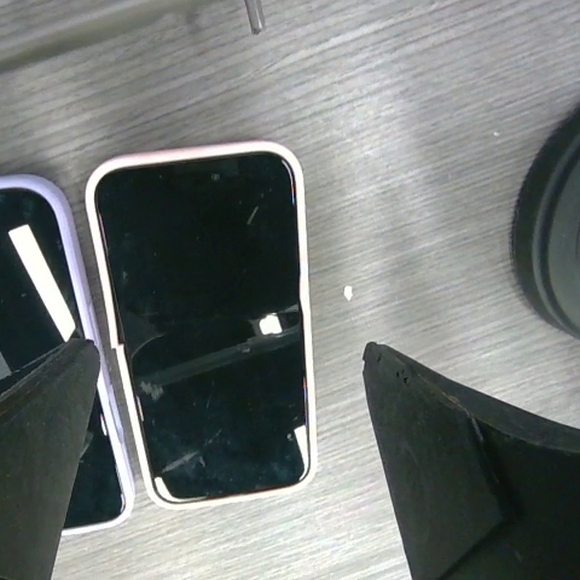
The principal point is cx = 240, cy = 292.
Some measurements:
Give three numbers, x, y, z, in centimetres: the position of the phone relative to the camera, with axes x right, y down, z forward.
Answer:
(-1.3, 1.0, 17.9)
